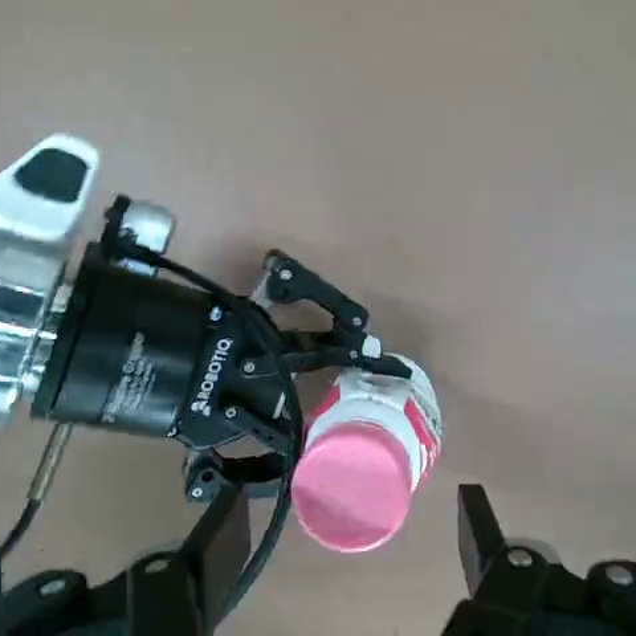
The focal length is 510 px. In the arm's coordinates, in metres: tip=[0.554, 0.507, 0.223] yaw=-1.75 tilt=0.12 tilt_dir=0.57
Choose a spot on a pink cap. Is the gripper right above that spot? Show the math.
Pink cap: pixel (351, 484)
Where the gripper would land: (364, 479)
Gap right in the picture ≈ -0.004 m
Gap up in the picture ≈ -0.001 m
Picture right, in the arm's axes = (cos(yaw), sin(yaw)) = (cos(-1.75), sin(-1.75)) = (-0.178, -0.984)
Picture up, in the arm's axes = (-sin(yaw), cos(yaw)) = (0.984, -0.178)
Move = gap right × picture right + gap up × picture up = -0.004 × (-0.178, -0.984) + (-0.001) × (0.984, -0.178) = (0.000, 0.004) m
Goal = tip + move = (0.554, 0.507) + (0.000, 0.004) = (0.554, 0.511) m
Length of the move = √(0.000² + 0.004²) = 0.004 m
Lined up (within 0.02 m)? 0.004 < 0.02, so yes
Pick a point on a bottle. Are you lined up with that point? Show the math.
Bottle: pixel (372, 443)
Where the gripper would land: (364, 479)
Gap right in the picture ≈ 0.003 m
Gap up in the picture ≈ 0.012 m
Picture right, in the arm's axes = (cos(yaw), sin(yaw)) = (cos(-1.75), sin(-1.75)) = (-0.178, -0.984)
Picture up, in the arm's axes = (-sin(yaw), cos(yaw)) = (0.984, -0.178)
Move = gap right × picture right + gap up × picture up = 0.003 × (-0.178, -0.984) + 0.012 × (0.984, -0.178) = (0.011, -0.005) m
Goal = tip + move = (0.554, 0.507) + (0.011, -0.005) = (0.565, 0.502) m
Length of the move = √(0.011² + (-0.005)²) = 0.012 m
Lined up (within 0.02 m)? 0.012 < 0.02, so yes
